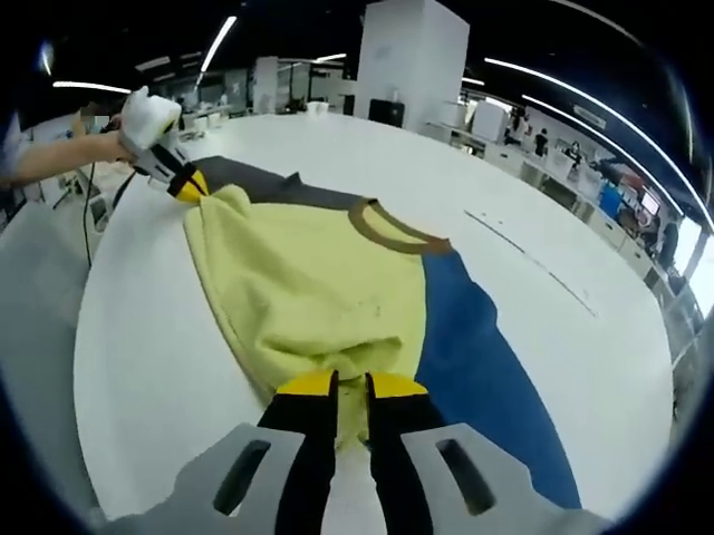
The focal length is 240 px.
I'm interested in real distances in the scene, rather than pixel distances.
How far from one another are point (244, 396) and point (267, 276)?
4.05 inches

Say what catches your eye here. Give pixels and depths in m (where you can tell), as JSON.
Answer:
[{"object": "brown collar", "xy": [396, 231], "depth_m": 0.277}, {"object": "yellow shirt", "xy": [301, 279], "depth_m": 0.192}, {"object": "white desk", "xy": [145, 368]}]

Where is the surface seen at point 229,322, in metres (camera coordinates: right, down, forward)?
(-0.095, 0.042, 0.162)

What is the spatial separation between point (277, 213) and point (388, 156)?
398mm

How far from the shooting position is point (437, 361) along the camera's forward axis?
0.153 m

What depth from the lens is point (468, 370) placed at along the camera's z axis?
0.148m

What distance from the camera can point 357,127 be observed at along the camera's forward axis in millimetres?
893

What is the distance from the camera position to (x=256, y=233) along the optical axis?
0.223 metres

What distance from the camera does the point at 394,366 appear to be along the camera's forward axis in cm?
14.7

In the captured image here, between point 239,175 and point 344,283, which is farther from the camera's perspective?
point 239,175

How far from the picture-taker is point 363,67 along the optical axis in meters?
2.326

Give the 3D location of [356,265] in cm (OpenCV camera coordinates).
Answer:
(0.4, -0.3, 22.4)

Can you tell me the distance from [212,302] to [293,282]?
0.074 m

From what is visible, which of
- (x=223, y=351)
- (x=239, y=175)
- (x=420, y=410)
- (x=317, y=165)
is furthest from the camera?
(x=317, y=165)

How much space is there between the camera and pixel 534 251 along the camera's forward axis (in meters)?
0.300

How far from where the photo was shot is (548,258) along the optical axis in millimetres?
292

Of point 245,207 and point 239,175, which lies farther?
point 239,175

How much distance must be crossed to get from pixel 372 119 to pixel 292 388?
9.514 feet
